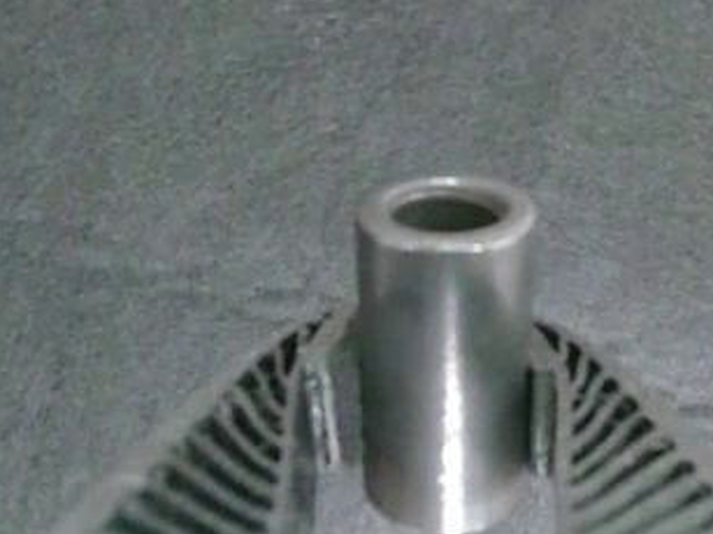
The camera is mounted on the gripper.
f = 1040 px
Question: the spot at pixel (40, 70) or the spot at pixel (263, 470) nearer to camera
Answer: Going with the spot at pixel (263, 470).

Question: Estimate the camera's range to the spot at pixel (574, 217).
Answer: Estimated at 273 mm.

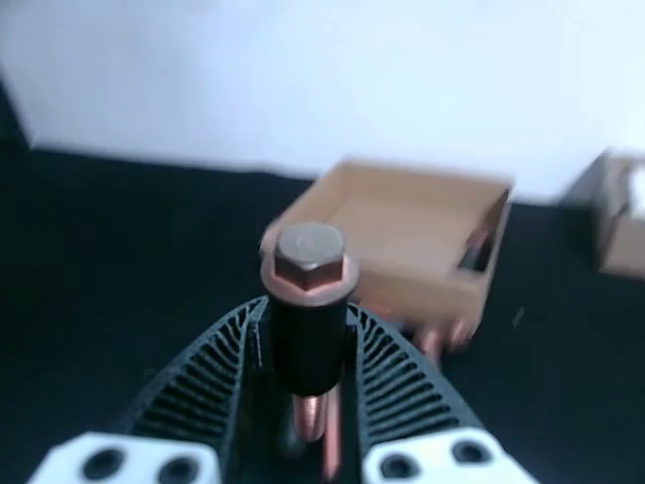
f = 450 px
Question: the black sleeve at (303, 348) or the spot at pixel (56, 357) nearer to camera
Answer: Going with the black sleeve at (303, 348).

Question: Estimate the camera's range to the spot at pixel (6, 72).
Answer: Estimated at 629 mm.

